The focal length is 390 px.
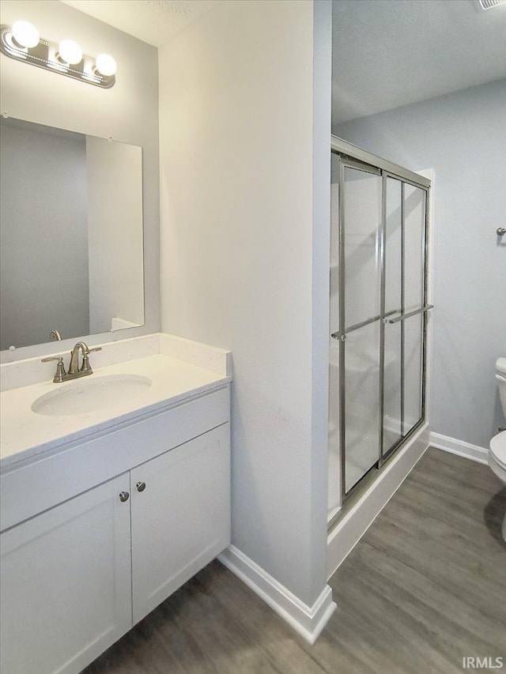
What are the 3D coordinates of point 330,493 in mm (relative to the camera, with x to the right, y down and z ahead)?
(362, 735, 1812)

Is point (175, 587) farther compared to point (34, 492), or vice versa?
point (175, 587)

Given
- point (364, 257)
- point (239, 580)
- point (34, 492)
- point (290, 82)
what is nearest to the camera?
point (34, 492)

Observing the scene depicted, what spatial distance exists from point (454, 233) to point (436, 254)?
0.17 metres

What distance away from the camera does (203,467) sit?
60.1 inches

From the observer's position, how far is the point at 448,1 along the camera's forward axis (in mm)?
1519

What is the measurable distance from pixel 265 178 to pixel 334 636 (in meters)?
1.68

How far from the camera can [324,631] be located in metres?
1.43

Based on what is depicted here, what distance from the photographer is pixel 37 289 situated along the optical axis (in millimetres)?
1557

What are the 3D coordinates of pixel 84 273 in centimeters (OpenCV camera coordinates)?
(-74, -28, 170)

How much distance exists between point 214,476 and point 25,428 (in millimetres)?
741

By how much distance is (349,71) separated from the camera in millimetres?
2059

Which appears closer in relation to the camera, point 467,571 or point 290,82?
point 290,82

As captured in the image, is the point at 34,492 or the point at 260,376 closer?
the point at 34,492

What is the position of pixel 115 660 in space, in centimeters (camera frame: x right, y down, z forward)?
(-47, 110, 132)

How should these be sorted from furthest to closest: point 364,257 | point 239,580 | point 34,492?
1. point 364,257
2. point 239,580
3. point 34,492

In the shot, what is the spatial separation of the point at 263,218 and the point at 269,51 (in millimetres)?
543

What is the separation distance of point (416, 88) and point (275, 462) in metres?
2.29

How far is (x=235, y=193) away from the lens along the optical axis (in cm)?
149

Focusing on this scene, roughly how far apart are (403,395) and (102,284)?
1945 mm

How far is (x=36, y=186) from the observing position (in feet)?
4.97

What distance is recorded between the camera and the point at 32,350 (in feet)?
5.05

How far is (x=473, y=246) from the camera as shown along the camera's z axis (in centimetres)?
244
